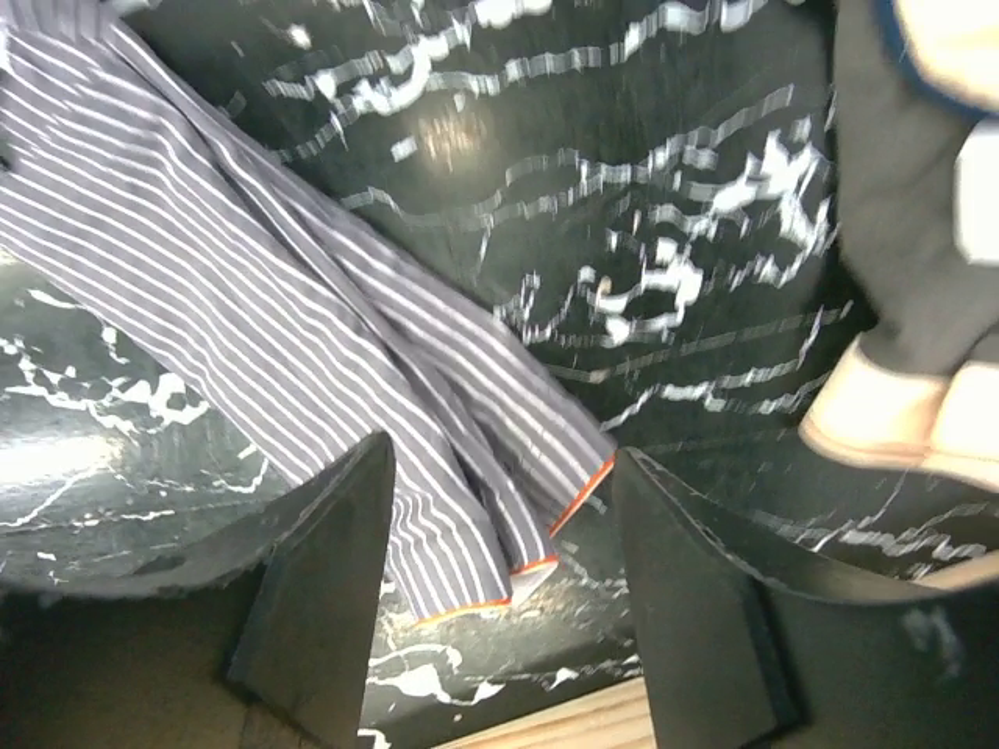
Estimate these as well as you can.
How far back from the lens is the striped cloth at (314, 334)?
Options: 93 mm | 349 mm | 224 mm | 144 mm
224 mm
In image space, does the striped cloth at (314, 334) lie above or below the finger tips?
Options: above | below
above
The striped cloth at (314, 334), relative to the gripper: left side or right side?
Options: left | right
left
